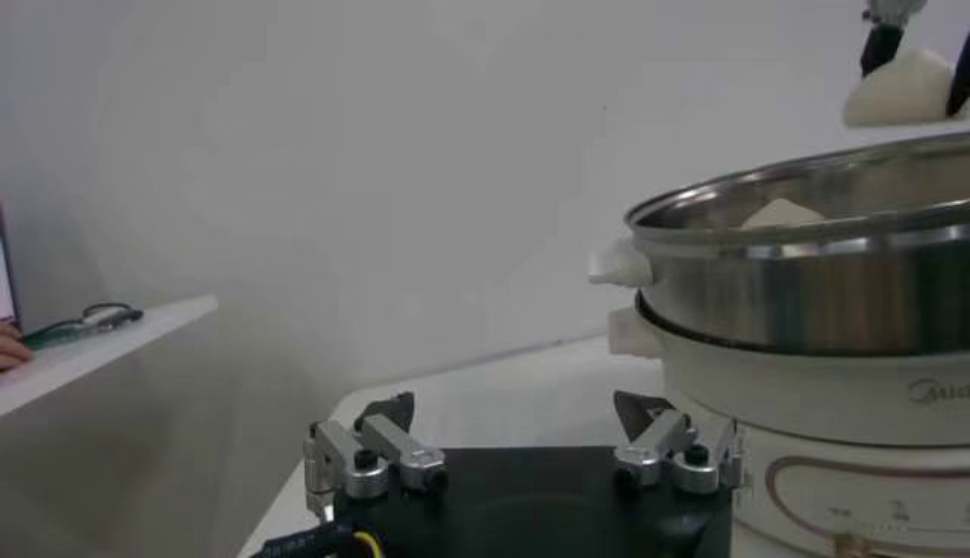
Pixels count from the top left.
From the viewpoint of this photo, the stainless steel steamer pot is 238 mm away.
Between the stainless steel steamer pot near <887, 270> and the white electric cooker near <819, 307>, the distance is 33 mm.
